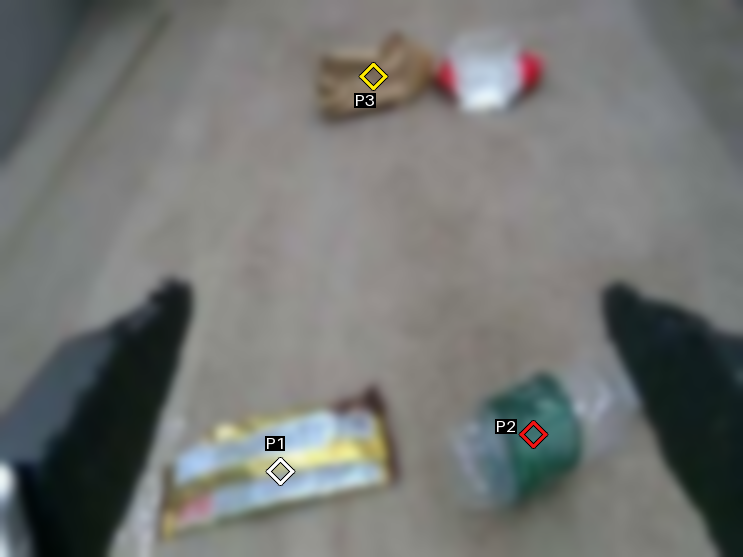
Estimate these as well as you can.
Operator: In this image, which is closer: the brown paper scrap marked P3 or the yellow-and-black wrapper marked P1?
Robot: Closer: the yellow-and-black wrapper
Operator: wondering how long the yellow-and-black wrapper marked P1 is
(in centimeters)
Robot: close to 20.0 cm
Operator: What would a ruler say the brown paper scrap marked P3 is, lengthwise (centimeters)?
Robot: Best guess, 18.2 cm.
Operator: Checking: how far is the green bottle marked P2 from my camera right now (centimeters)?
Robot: The depth is 34.6 cm.
